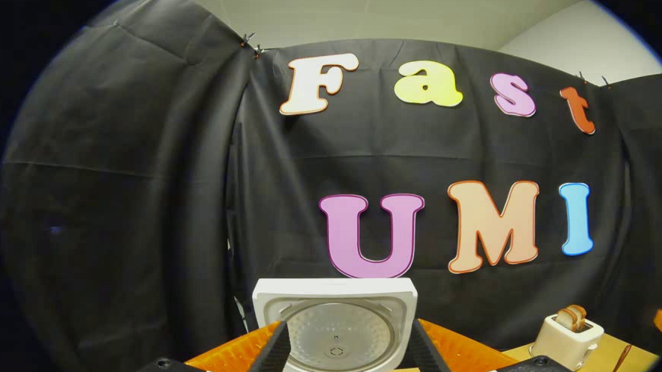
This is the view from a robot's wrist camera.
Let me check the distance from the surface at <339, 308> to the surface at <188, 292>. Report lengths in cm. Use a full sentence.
The surface at <339, 308> and the surface at <188, 292> are 45 cm apart.
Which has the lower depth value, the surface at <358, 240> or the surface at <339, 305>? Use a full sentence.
Comparing how far the surface at <358, 240> and the surface at <339, 305> are from the camera, the nearer is the surface at <339, 305>.
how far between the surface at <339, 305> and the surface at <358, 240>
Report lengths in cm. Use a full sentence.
A straight line from the surface at <339, 305> to the surface at <358, 240> would be 38 cm long.
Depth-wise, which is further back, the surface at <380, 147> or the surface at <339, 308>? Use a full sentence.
Between the surface at <339, 308> and the surface at <380, 147>, the one that lies farther from the camera is the surface at <380, 147>.
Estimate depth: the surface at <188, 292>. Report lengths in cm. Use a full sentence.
Measured from the camera, the surface at <188, 292> is 50 cm away.
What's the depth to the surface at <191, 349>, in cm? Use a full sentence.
The z-distance from the camera to the surface at <191, 349> is 42 cm.
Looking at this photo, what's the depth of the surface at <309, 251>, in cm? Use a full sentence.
Looking through the camera, the surface at <309, 251> is about 70 cm away.
